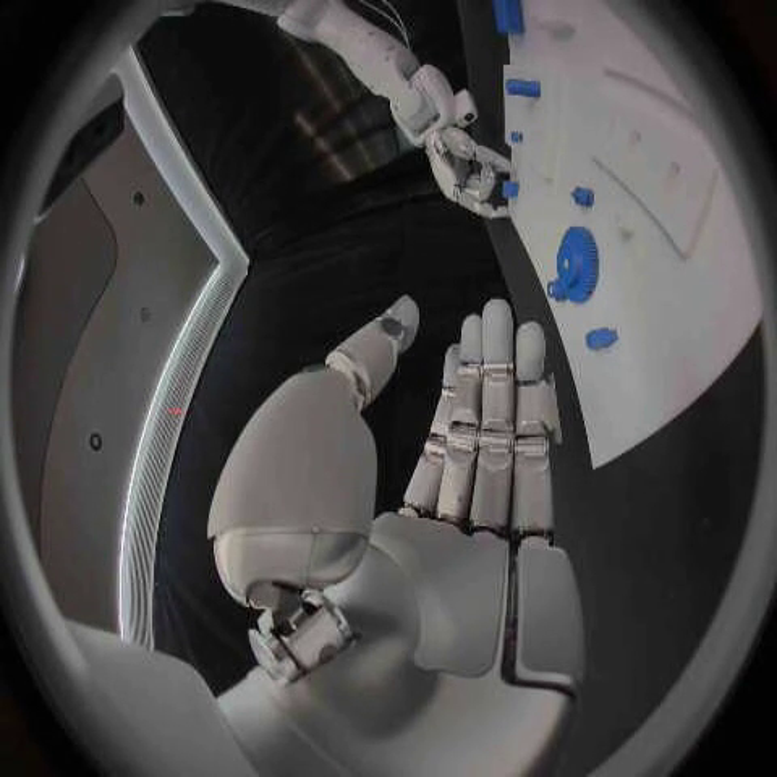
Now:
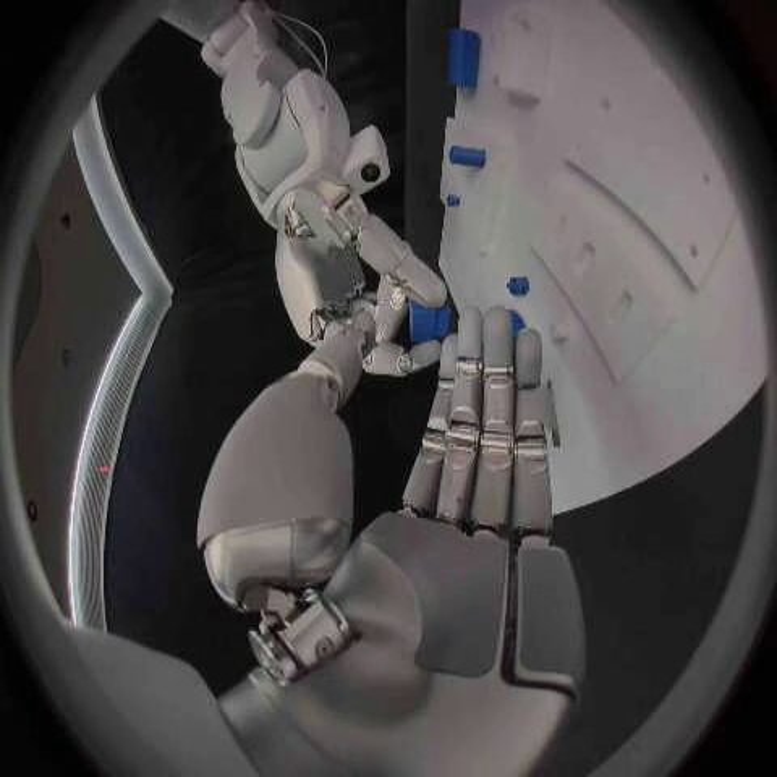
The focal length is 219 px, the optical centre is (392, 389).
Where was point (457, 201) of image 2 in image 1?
[520, 137]
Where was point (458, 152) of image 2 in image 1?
[515, 84]
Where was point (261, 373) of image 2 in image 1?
[334, 330]
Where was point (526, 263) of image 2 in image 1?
[589, 174]
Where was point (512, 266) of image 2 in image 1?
[576, 182]
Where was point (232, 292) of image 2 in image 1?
[307, 259]
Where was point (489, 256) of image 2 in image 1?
[555, 182]
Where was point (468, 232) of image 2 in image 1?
[535, 165]
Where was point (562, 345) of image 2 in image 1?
[629, 240]
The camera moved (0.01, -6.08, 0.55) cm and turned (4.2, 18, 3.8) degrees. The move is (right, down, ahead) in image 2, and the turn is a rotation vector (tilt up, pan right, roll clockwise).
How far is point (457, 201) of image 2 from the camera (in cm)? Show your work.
Same point in image 1: (520, 137)
Lens distortion: too large to triangulate
Depth ≈ 23.5 cm
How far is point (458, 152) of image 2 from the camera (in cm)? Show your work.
Same point in image 1: (515, 84)
Lens distortion: too large to triangulate
Depth ≈ 15.8 cm
